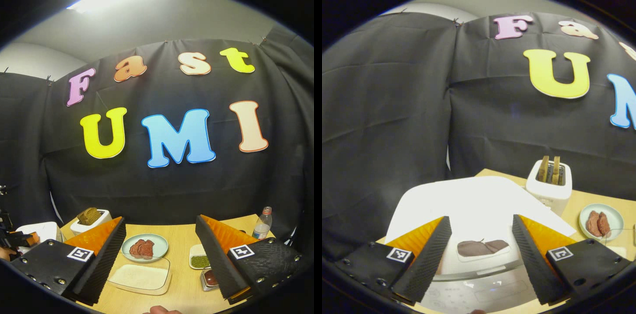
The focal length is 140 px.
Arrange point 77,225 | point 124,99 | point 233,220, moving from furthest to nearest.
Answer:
point 124,99, point 233,220, point 77,225

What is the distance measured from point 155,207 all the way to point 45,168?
86.0 cm

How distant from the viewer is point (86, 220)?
45.9cm

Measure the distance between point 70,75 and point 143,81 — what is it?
1.969 ft

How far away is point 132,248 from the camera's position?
0.463 m

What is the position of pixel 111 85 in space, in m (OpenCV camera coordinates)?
(-0.283, -0.502, 0.731)

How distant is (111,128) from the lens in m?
0.729

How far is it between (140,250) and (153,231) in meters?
0.174

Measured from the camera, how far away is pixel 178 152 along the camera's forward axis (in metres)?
0.670

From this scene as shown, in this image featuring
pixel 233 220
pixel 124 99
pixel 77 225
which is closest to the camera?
pixel 77 225

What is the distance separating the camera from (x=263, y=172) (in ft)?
1.868

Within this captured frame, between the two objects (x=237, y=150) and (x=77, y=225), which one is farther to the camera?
(x=237, y=150)

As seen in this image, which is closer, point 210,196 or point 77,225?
point 77,225

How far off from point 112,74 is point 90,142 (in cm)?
52.1

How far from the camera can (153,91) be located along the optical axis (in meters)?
0.688

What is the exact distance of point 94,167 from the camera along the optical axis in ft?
2.488

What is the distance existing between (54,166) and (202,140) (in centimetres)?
98.4

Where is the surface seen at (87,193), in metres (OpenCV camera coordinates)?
(-0.440, 0.258, 0.780)

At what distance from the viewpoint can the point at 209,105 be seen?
2.080 ft

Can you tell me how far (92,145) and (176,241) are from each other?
717mm

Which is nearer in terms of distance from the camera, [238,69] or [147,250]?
[147,250]

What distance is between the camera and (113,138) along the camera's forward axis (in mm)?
729

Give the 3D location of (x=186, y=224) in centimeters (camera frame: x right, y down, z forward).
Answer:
(15.0, 39.6, 62.8)
